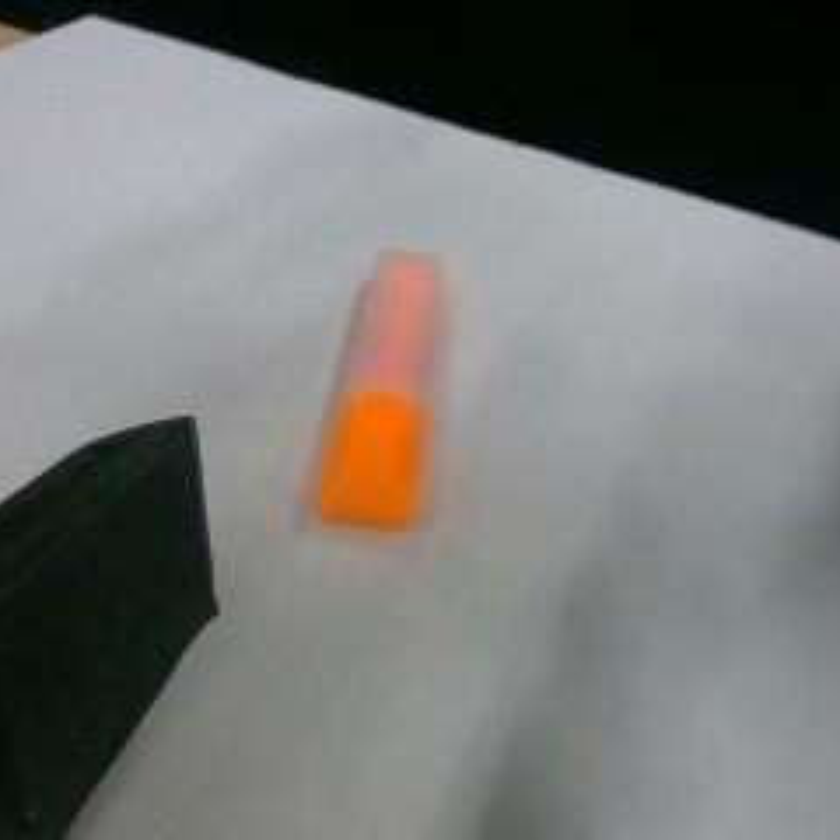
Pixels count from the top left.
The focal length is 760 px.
Operator: I'm wondering whether the orange highlighter at column 372, row 470 is less wide than 0.042 metres.
Robot: Yes.
Operator: depth from camera for the orange highlighter at column 372, row 470
Robot: 0.198 metres.
